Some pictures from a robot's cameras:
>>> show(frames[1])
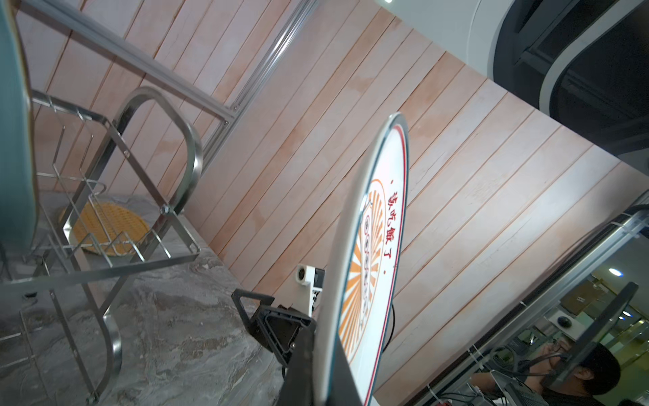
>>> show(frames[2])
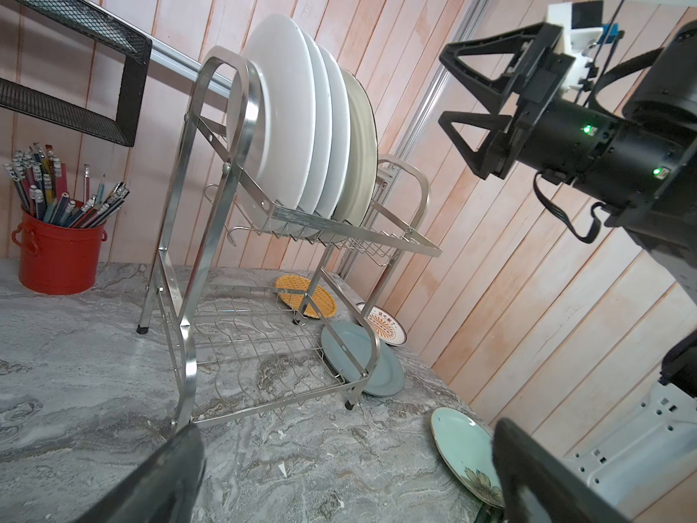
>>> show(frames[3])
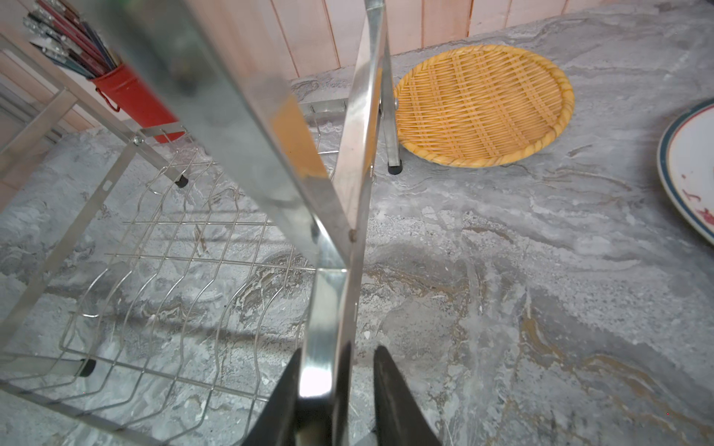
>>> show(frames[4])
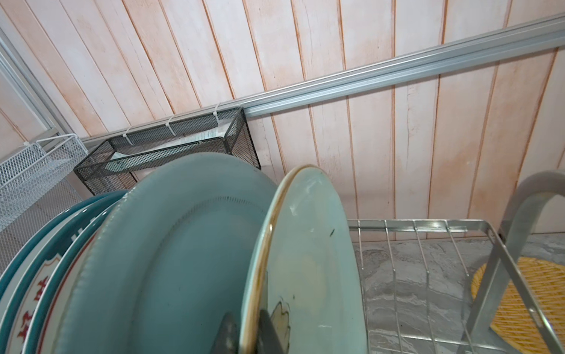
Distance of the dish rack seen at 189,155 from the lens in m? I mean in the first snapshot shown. 0.265 m, roughly.
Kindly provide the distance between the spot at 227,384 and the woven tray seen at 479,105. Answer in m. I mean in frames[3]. approx 0.372 m
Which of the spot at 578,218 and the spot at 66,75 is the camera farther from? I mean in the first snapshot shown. The spot at 578,218 is farther.
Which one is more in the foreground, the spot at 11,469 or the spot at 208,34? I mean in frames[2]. That would be the spot at 11,469.
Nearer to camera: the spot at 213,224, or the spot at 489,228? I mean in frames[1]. The closer one is the spot at 489,228.
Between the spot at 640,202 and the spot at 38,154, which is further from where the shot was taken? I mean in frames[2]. The spot at 38,154, by depth.
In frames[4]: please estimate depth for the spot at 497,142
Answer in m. It's 0.513 m away.
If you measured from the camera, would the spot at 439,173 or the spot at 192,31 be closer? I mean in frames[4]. The nearer one is the spot at 192,31.
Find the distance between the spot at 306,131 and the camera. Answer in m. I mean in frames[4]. 0.530 m.
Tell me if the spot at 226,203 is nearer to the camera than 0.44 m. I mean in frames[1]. nope
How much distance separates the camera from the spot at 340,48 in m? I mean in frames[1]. Its depth is about 0.751 m.
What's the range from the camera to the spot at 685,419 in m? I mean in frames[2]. Roughly 0.360 m from the viewpoint.
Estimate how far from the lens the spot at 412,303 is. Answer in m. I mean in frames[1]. That's 0.684 m.
